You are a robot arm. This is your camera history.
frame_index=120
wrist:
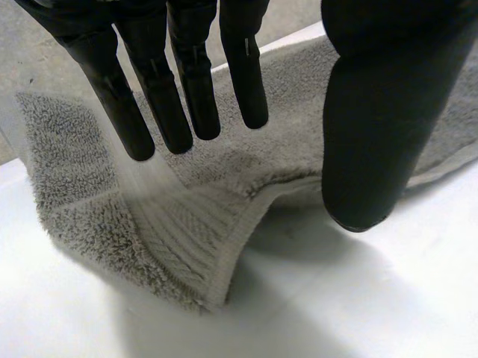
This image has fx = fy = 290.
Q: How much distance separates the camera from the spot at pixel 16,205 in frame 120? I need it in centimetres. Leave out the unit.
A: 33.3
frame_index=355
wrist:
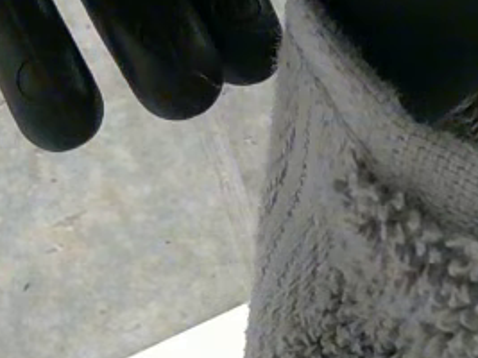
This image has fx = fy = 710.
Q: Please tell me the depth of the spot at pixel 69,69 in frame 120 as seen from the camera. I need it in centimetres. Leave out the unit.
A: 49.9
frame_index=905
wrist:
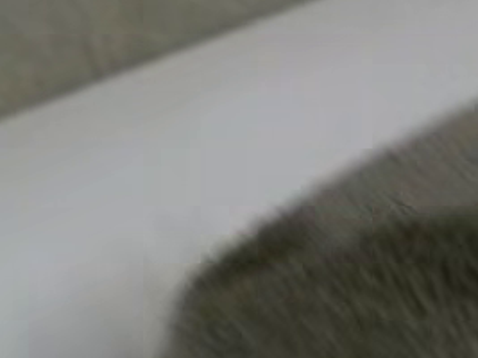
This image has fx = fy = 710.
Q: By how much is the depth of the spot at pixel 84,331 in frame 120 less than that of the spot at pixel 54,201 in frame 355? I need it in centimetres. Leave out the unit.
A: 43.1
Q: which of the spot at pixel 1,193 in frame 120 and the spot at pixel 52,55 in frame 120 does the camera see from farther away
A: spot at pixel 52,55 in frame 120
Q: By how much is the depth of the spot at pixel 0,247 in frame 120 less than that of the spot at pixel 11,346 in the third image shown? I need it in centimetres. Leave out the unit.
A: 7.3
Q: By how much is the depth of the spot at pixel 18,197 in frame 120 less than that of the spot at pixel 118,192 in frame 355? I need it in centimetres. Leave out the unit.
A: 30.6
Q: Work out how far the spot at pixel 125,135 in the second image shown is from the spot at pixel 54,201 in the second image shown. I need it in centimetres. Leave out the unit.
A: 8.6
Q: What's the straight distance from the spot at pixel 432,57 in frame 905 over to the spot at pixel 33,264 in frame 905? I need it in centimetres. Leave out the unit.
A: 30.9
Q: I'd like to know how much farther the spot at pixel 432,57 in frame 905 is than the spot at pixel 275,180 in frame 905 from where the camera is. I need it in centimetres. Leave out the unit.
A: 9.5
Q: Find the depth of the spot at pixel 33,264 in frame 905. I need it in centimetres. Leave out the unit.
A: 40.7
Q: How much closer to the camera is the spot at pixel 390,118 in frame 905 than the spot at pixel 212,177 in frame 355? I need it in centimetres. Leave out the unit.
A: 24.1
